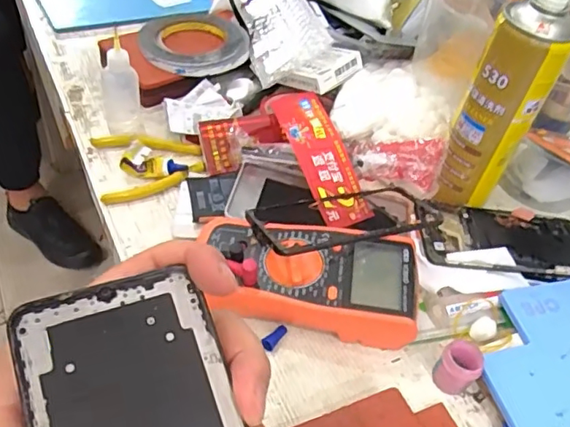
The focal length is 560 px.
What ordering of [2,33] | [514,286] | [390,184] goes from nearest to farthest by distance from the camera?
[514,286] < [390,184] < [2,33]

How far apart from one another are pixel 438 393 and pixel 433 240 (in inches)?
5.36

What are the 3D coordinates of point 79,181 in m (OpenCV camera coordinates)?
(-0.583, -0.092, 1.614)

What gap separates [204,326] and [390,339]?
239 millimetres

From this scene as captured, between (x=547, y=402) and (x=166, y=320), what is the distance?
0.313 meters

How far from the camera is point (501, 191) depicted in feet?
2.013

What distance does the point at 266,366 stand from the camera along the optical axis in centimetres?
22.4

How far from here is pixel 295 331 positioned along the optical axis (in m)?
0.450

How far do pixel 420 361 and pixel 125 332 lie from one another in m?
0.289

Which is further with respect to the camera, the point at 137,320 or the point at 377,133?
the point at 377,133

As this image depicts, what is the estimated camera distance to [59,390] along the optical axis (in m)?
0.213

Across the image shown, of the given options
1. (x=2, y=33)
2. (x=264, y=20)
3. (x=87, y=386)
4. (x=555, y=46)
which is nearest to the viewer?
(x=87, y=386)

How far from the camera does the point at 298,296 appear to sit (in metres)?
0.428

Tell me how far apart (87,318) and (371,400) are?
231 millimetres

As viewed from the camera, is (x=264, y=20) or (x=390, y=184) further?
(x=264, y=20)

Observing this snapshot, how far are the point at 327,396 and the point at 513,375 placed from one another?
0.141 m

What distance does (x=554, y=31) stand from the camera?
1.423ft

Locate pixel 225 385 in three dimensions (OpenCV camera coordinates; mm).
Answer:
(-23, 68, 224)

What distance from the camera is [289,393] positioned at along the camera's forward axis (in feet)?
1.357

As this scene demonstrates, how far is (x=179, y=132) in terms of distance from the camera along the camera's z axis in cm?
58.1

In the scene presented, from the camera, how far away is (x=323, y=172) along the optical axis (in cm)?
52.6

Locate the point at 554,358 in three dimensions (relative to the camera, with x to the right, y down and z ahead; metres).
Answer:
(0.211, 0.114, 0.434)
